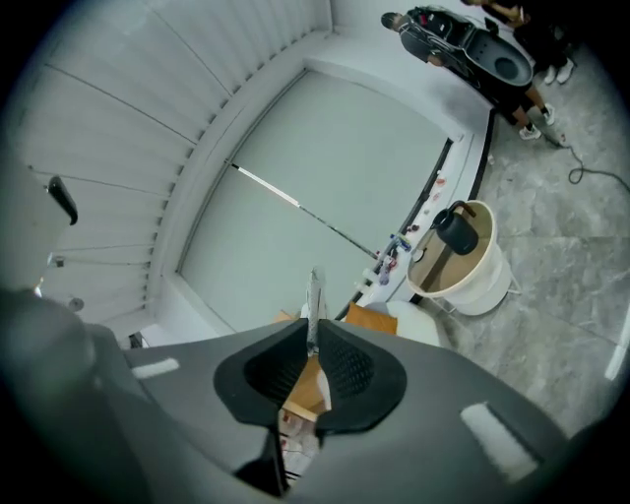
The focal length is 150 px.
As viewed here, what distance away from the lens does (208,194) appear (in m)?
1.60

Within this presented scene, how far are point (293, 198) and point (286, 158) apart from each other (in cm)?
46.1

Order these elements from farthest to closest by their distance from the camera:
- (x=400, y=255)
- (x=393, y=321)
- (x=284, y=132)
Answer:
1. (x=284, y=132)
2. (x=400, y=255)
3. (x=393, y=321)

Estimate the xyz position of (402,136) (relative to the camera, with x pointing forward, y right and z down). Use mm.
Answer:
(1258, 949, -1208)

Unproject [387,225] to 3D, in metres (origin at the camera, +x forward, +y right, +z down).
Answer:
(1.359, 0.707, -0.206)

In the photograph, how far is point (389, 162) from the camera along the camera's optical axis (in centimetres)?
130.8

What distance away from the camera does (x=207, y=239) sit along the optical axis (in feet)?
5.48

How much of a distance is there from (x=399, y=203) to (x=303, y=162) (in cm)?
105.8

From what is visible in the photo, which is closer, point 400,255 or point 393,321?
point 393,321

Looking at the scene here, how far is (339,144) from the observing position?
136.5cm

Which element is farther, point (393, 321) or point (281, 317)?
point (281, 317)

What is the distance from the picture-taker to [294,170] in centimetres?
144.9

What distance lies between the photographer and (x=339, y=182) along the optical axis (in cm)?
139.5

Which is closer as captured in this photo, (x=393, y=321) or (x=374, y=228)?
(x=393, y=321)

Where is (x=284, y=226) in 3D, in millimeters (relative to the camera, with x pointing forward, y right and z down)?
(1501, -310, -207)

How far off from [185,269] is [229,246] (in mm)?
980

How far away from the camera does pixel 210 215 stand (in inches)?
64.56

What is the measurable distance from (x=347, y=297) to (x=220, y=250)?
5.240 feet

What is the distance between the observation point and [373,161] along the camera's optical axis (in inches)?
52.40

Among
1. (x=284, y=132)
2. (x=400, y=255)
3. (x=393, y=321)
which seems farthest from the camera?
(x=284, y=132)

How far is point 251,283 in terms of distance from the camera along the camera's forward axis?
5.286 ft

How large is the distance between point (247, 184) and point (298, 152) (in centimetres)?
67.7

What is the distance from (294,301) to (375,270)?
36.08 inches
